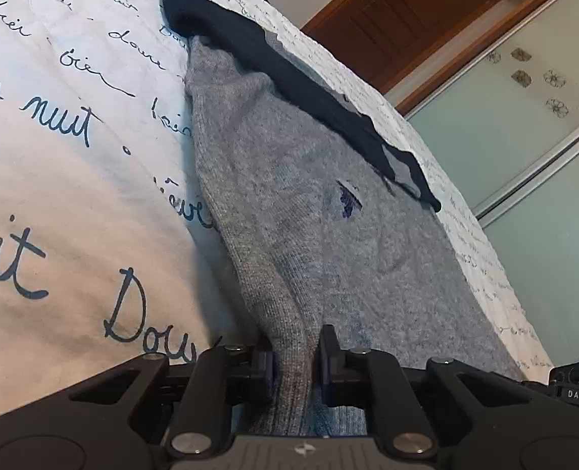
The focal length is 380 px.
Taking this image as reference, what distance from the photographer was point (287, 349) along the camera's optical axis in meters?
0.12

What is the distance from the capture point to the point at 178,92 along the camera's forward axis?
0.22 m

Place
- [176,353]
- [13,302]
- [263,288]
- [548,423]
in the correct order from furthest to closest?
[263,288]
[176,353]
[13,302]
[548,423]

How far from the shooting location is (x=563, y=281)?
37.80 inches

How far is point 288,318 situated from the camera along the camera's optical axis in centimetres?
12.9

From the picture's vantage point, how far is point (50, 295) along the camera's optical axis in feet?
0.29

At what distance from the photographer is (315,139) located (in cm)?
33.8

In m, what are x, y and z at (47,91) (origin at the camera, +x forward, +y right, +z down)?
(0.124, -0.101, -0.060)

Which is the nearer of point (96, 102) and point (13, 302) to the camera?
point (13, 302)

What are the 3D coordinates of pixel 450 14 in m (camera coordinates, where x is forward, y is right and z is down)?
(2.414, 1.256, -1.764)

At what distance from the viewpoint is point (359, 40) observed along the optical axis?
99.41 inches

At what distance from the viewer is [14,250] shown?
8.4 cm

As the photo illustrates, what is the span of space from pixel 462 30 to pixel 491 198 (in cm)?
208.0

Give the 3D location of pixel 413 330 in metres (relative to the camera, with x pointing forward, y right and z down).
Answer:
(0.234, 0.082, 0.063)

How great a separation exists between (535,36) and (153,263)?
2.01 meters

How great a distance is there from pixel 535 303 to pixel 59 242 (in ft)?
4.18

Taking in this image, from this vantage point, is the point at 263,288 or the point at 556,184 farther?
the point at 556,184

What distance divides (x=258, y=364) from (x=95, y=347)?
0.05 m

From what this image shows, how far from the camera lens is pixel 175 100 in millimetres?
212

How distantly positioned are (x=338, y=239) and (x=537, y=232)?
3.874 ft

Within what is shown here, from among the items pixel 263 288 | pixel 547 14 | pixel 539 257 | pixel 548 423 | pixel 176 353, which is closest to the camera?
pixel 548 423

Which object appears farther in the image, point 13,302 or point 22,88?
point 22,88

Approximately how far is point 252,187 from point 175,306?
0.335 feet
